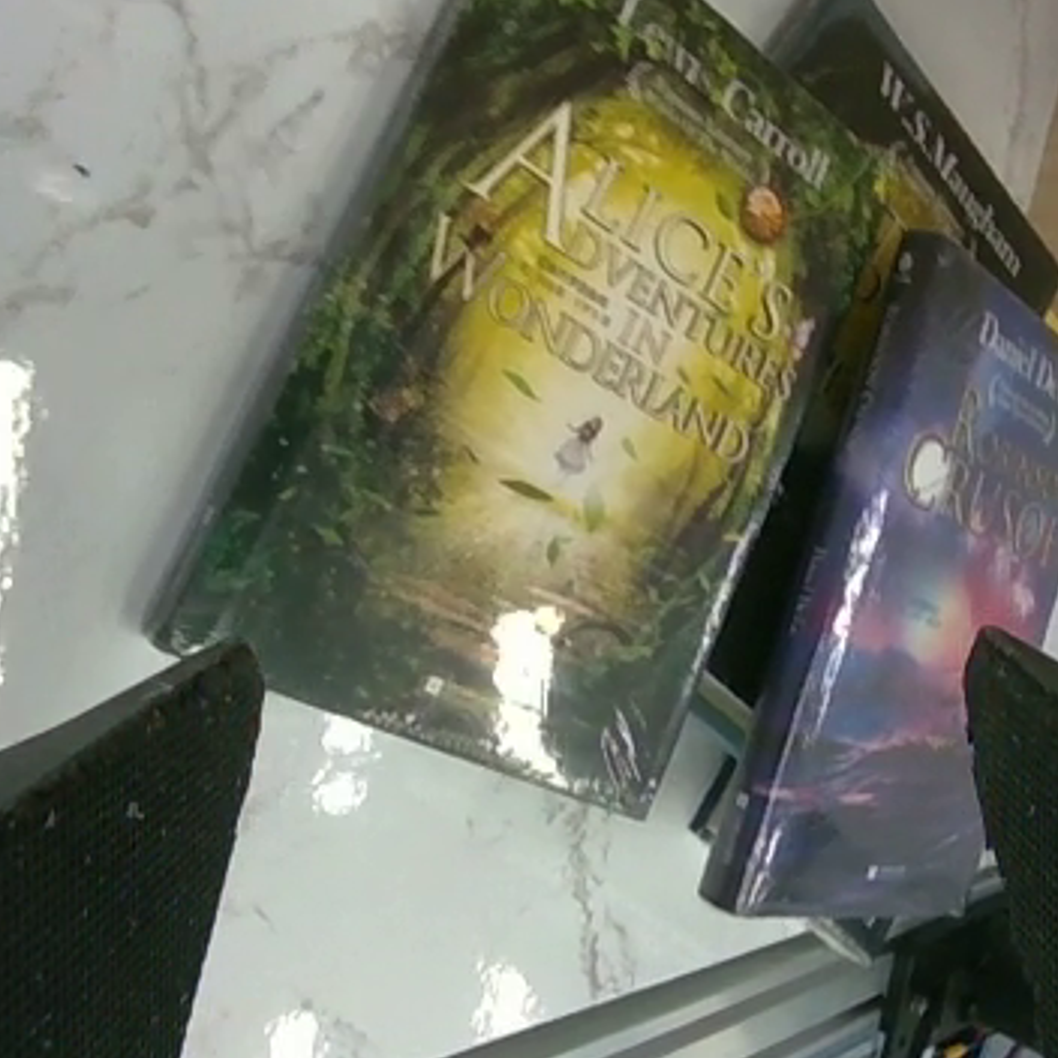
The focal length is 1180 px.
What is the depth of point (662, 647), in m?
0.341
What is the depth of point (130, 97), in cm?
24.7
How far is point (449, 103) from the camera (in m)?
0.288
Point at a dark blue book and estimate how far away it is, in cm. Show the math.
Location: (957, 485)
Opposite edges: (827, 915), (1014, 299)
Span in pixels = sqrt((1014 - 827)^2 + (915 - 299)^2) = 644 px
Physical span: about 21.4 cm
Depth = focal length * physical span / span in pixels = 1180 * 21.4 / 644 = 39.2 cm
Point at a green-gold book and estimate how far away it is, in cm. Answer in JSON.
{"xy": [485, 509], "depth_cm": 30.3}
